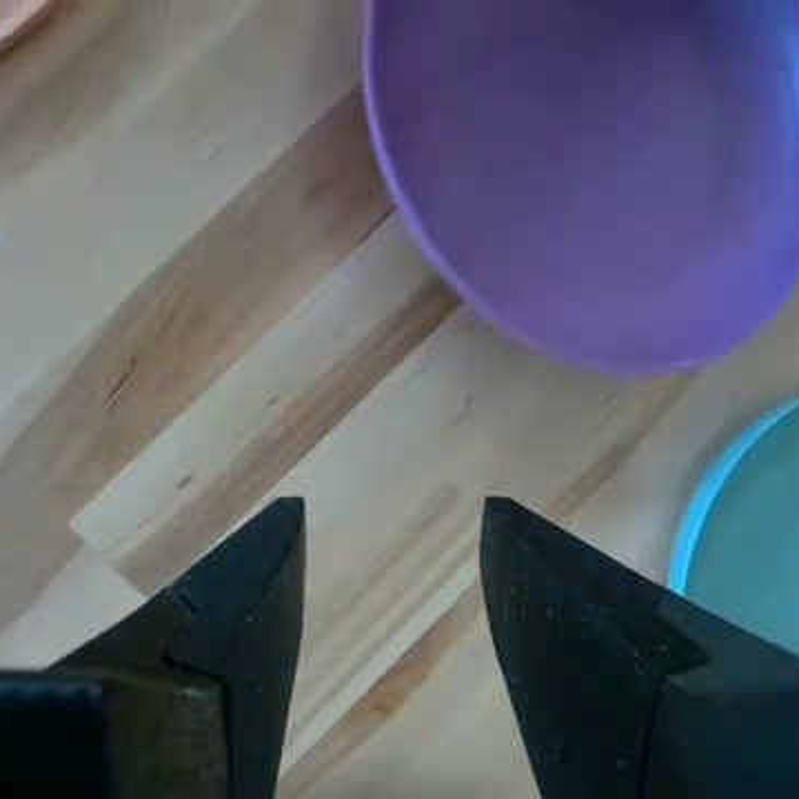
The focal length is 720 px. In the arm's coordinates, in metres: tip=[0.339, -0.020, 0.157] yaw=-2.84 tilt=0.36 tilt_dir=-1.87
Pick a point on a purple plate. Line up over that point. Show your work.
Purple plate: pixel (598, 180)
Going straight down, the gripper lands at: (273, 433)
Error right in the image ≈ 0.133 m
Error up in the image ≈ 0.100 m
Image right, in the arm's axes = (cos(yaw), sin(yaw)) = (cos(-2.84), sin(-2.84)) = (-0.955, -0.297)
Image up, in the arm's axes = (-sin(yaw), cos(yaw)) = (0.297, -0.955)
Move = error right × image right + error up × image up = 0.133 × (-0.955, -0.297) + 0.100 × (0.297, -0.955) = (-0.097, -0.135) m
Target = tip + move = (0.339, -0.020) + (-0.097, -0.135) = (0.242, -0.155) m
Distance to move = √((-0.097)² + (-0.135)²) = 0.166 m
Lined up already (within 0.02 m)? 0.166 ≥ 0.02, so no
